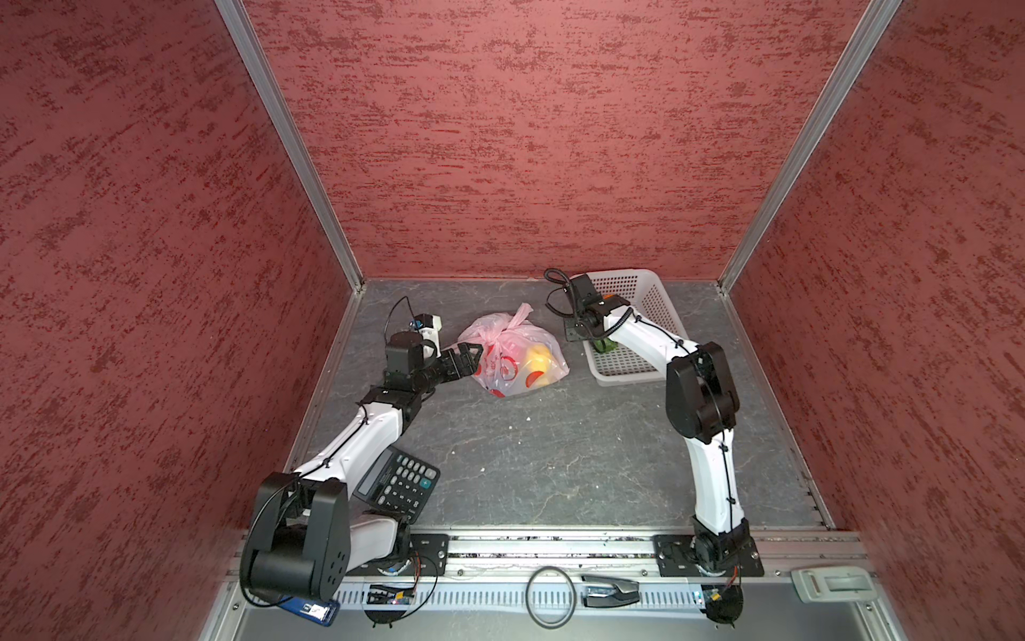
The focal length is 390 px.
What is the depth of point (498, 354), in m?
0.95
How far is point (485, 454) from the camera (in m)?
0.89
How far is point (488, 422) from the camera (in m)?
0.93
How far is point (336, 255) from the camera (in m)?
1.16
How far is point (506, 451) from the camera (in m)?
0.89
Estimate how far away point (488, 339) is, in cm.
97.6
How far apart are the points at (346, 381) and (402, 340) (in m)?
0.44
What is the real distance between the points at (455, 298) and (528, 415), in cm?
45.1
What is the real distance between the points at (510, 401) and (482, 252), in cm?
47.4
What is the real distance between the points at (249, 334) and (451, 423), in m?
0.47
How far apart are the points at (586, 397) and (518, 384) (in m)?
0.19
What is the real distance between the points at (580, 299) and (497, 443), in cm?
38.8
